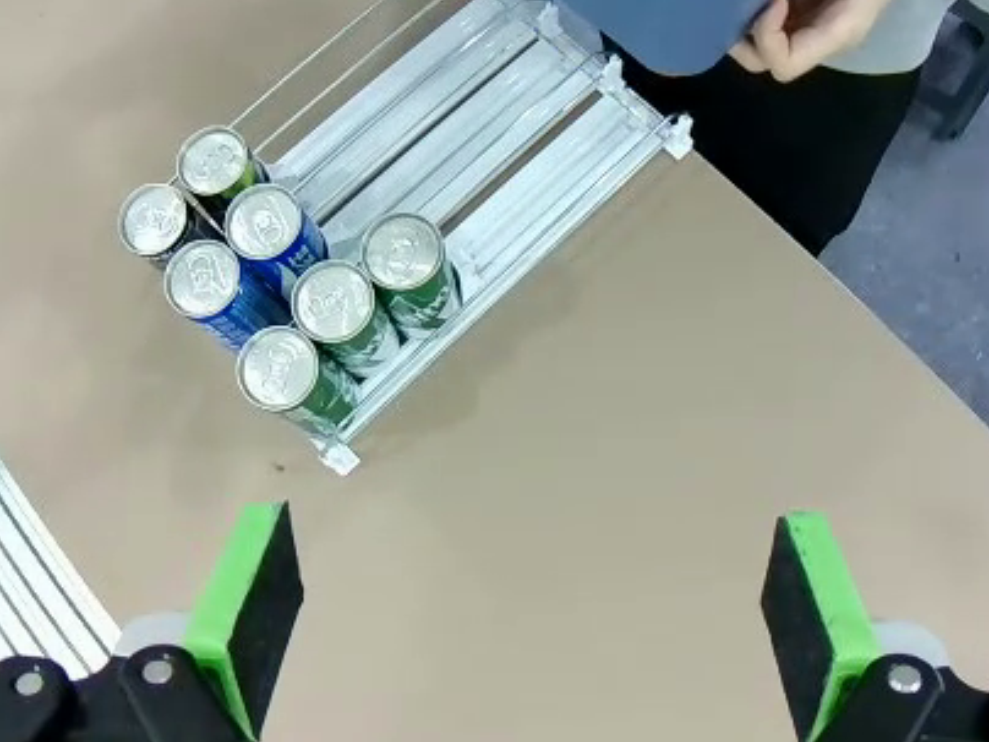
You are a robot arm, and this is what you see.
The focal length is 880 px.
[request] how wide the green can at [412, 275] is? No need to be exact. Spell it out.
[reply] five centimetres
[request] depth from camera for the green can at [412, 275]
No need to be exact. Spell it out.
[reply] fifty-three centimetres
